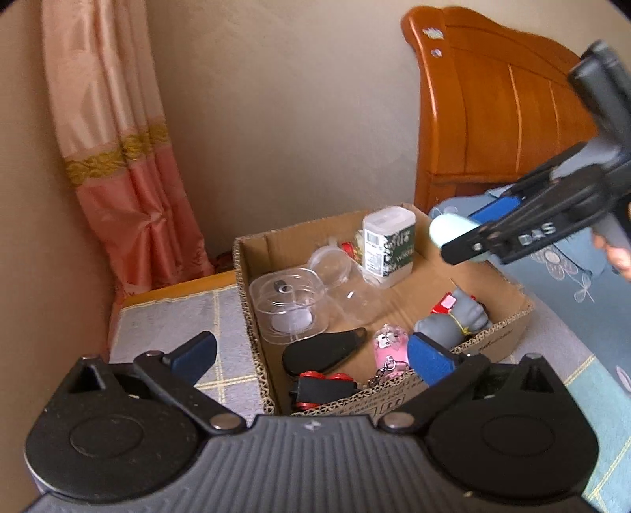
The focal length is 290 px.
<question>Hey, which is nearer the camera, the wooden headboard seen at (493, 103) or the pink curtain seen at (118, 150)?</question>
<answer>The pink curtain</answer>
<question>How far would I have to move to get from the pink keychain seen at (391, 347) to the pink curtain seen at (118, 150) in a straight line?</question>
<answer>54.4 cm</answer>
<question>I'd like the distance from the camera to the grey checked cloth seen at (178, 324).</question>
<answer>33.2 cm</answer>
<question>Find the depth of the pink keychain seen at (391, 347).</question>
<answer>25.2 cm</answer>
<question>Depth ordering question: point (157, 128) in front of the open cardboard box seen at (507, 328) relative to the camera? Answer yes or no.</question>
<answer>No</answer>
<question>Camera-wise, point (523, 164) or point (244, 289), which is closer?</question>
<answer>Point (244, 289)</answer>
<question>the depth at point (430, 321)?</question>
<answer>23.9 cm</answer>
